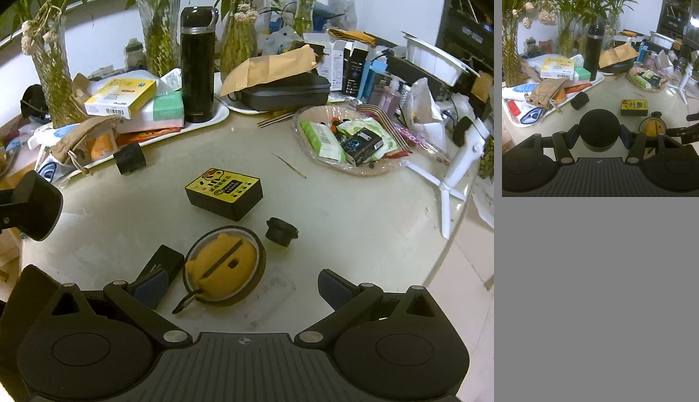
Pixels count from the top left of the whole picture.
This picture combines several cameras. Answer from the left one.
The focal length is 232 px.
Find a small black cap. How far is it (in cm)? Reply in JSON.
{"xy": [282, 231], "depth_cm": 25.3}
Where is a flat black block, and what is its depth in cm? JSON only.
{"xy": [168, 256], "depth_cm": 24.2}
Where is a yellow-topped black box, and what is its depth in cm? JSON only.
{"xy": [224, 193], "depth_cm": 26.4}
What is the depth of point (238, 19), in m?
0.35
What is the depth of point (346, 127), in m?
0.42
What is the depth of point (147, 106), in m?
0.37
